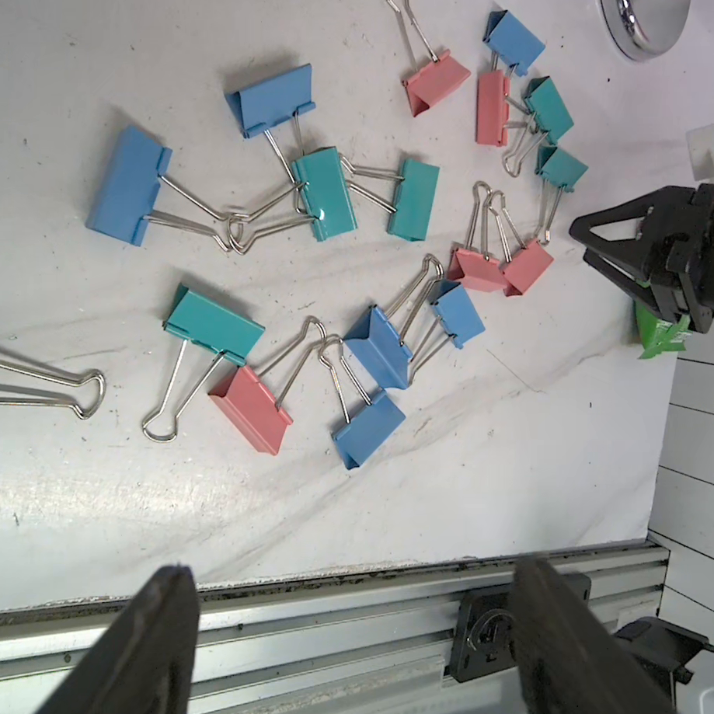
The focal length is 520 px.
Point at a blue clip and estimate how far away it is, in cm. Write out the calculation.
Pixel: (513, 43)
Edge pixels: (487, 19), (534, 62)
Size in the image = sqrt((534 - 487)**2 + (62 - 19)**2) = 64 px
True size ~ 5.1 cm
Depth = focal length * true size / size in the image = 520 * 5.1 / 64 = 41.4 cm
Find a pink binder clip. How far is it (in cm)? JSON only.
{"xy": [440, 75], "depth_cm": 38.0}
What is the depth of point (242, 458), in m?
0.32
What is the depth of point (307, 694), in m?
0.37
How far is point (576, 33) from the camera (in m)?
0.49
